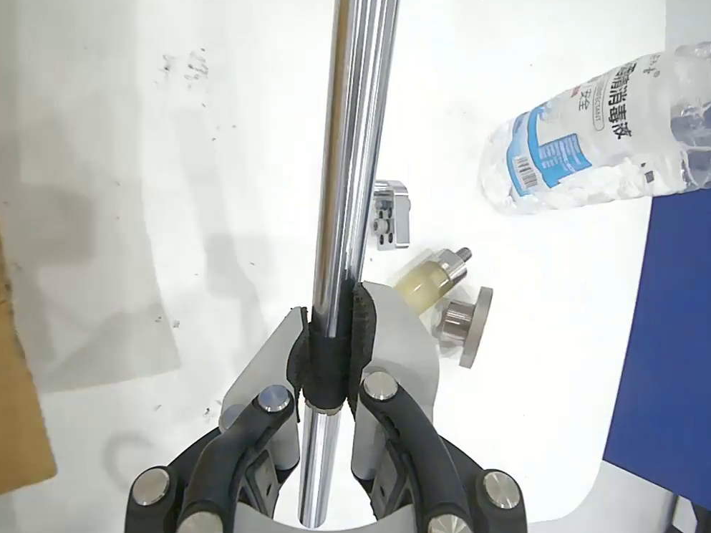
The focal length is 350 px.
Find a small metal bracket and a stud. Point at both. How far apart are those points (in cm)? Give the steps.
Small metal bracket: at (389, 215), depth ≈ 21.9 cm
Stud: at (459, 324), depth ≈ 22.9 cm
Gap across the image ≈ 8.5 cm
Depth gap = 22.9 - 21.9 = 1.0 cm
Straight-line distance = sqrt(gap across the image^2 + depth gap^2) = sqrt(8.5^2 + 1.0^2) = 8.6 cm
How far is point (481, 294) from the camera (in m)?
0.219
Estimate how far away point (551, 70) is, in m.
0.266
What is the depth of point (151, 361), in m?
0.198
